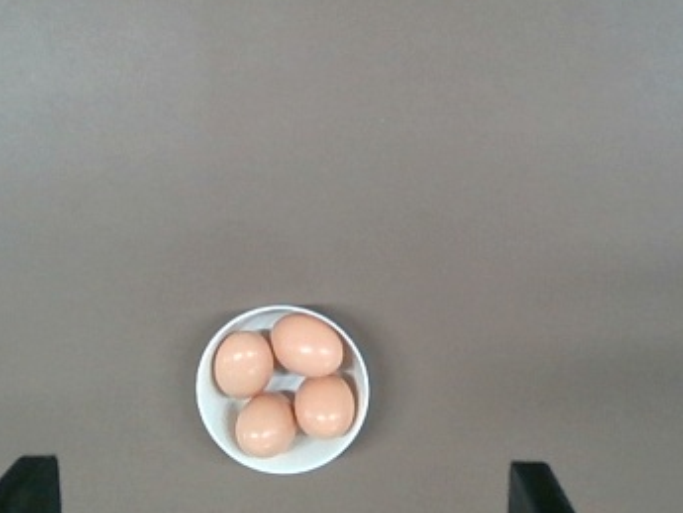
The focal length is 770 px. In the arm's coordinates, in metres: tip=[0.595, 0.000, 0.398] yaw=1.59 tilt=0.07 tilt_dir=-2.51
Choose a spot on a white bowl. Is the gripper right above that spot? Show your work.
White bowl: pixel (307, 454)
Spot straight below the gripper: (342, 246)
Gap right in the image ≈ -0.026 m
Gap up in the image ≈ -0.141 m
Image right, in the arm's axes = (cos(yaw), sin(yaw)) = (cos(1.59), sin(1.59)) = (-0.019, 1.000)
Image up, in the arm's axes = (-sin(yaw), cos(yaw)) = (-1.000, -0.019)
Move = gap right * image right + gap up * image up = -0.026 * (-0.019, 1.000) + (-0.141) * (-1.000, -0.019) = (0.141, -0.023) m
Goal = tip + move = (0.595, 0.000) + (0.141, -0.023) = (0.736, -0.023) m
Distance to move = sqrt(0.141^2 + (-0.023)^2) = 0.143 m
Lined up (within 0.02 m)? 0.143 >= 0.02, so no
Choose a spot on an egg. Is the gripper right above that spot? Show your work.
Egg: pixel (307, 345)
Spot straight below the gripper: (342, 246)
Gap right in the image ≈ -0.024 m
Gap up in the image ≈ -0.062 m
Image right, in the arm's axes = (cos(yaw), sin(yaw)) = (cos(1.59), sin(1.59)) = (-0.019, 1.000)
Image up, in the arm's axes = (-sin(yaw), cos(yaw)) = (-1.000, -0.019)
Move = gap right * image right + gap up * image up = -0.024 * (-0.019, 1.000) + (-0.062) * (-1.000, -0.019) = (0.062, -0.023) m
Goal = tip + move = (0.595, 0.000) + (0.062, -0.023) = (0.657, -0.023) m
Distance to move = sqrt(0.062^2 + (-0.023)^2) = 0.066 m
Lined up (within 0.02 m)? 0.066 >= 0.02, so no
